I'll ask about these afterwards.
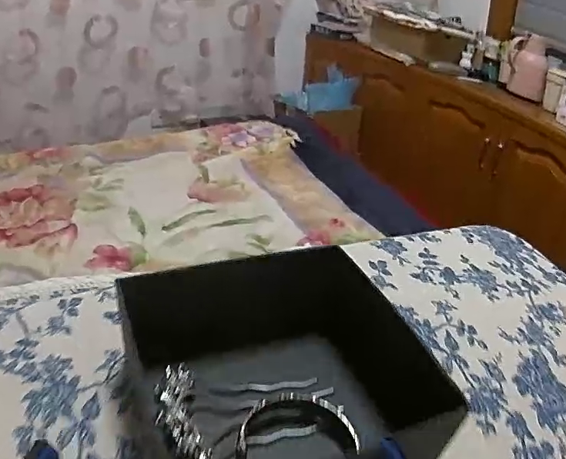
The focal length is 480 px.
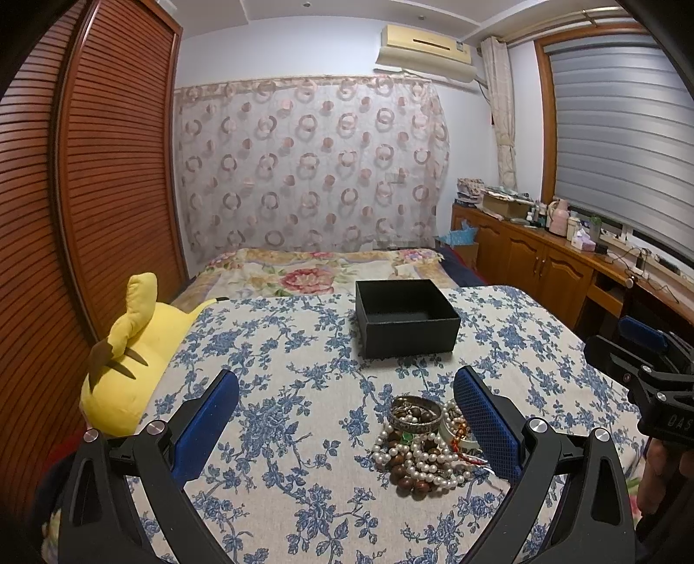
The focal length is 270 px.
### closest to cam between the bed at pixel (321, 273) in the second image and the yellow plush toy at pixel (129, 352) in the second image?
the yellow plush toy

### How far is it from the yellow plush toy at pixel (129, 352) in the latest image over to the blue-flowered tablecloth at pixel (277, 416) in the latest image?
45 centimeters

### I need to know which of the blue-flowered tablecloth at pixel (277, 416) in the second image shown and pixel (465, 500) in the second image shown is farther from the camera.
the blue-flowered tablecloth at pixel (277, 416) in the second image shown

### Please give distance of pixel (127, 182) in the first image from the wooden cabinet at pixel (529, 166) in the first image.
115 centimeters

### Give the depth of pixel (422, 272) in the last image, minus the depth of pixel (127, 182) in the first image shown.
23 centimeters

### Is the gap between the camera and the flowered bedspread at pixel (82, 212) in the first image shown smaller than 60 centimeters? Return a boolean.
false

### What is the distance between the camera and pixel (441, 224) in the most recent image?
232 centimeters

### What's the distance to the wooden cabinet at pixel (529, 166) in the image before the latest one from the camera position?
132 centimeters

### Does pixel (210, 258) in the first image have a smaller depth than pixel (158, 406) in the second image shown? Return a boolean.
false

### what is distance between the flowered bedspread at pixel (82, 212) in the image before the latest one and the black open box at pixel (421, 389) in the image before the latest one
89 centimeters

